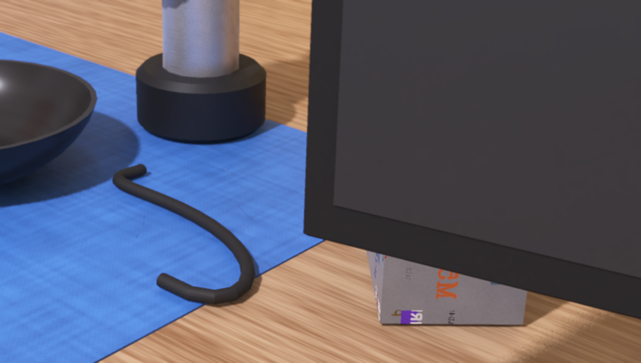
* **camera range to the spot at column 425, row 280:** 424mm.
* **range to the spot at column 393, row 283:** 424mm.
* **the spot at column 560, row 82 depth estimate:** 254mm.
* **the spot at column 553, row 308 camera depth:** 451mm.
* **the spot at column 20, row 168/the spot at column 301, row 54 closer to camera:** The spot at column 20, row 168.
